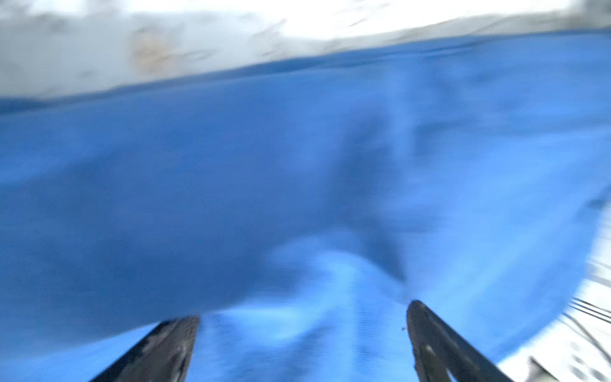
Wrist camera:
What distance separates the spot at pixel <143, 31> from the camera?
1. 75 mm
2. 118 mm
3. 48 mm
1. 75 mm
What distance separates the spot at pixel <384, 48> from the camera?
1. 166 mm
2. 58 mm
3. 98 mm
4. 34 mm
3. 98 mm
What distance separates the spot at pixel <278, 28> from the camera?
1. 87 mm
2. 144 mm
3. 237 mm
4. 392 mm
1. 87 mm
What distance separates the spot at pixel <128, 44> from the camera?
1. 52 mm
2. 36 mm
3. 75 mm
3. 75 mm
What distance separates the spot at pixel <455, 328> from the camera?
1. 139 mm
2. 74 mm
1. 139 mm
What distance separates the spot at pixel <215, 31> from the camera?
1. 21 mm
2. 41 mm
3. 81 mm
3. 81 mm
